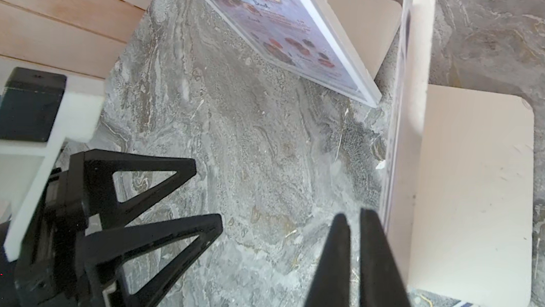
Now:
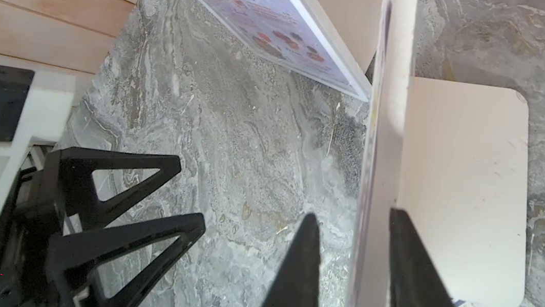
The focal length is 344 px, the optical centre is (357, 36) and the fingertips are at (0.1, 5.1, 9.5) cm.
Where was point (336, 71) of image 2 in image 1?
[346, 77]
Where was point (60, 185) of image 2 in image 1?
[84, 185]
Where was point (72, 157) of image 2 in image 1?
[96, 159]
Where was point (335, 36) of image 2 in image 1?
[347, 43]
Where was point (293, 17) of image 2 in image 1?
[306, 24]
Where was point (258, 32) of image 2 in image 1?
[270, 39]
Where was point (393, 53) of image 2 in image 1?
[413, 59]
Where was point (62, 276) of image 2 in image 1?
[94, 270]
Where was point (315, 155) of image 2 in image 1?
[324, 160]
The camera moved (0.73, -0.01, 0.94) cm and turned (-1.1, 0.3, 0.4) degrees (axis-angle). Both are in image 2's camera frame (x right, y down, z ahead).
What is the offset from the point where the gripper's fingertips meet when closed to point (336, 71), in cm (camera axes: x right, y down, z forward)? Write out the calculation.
Match in image 1: (346, 77)
Lens distortion: small
Without the rotation = (346, 77) rotated by (1.1, -0.3, -0.4) degrees = (344, 70)
Shift in x = 344 - 336 = 8 px, too small to triangulate
Estimated depth ≈ 30.2 cm
Right of the camera ≈ -1.9 cm
Down from the camera ≈ 2.9 cm
Offset = (right, down, depth) - fingertips = (-1.9, 2.9, 30.2) - (0.1, 5.1, 9.5) = (-2.0, -2.2, 20.7) cm
Between the fingers? no
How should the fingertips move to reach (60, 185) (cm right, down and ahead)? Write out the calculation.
Match in image 1: (84, 185)
Lens distortion: small
Without the rotation = (84, 185) rotated by (1.1, -0.3, -0.4) degrees = (84, 180)
Shift in x = 84 - 60 = 24 px
Pixels from centre = 84 - 357 = -273 px
Depth = (focal length * move right - pixels from centre * move ahead) / shift = (344 * 0.73 - (-273) * 0.94) / 24 = (251.12 - (-256.62)) / 24 = 507.74 / 24 = 21.2 cm
Right of the camera ≈ -18.4 cm
Down from the camera ≈ 8.6 cm
Offset = (right, down, depth) - fingertips = (-18.4, 8.6, 21.2) - (0.1, 5.1, 9.5) = (-18.5, 3.5, 11.7) cm
Between the fingers? no
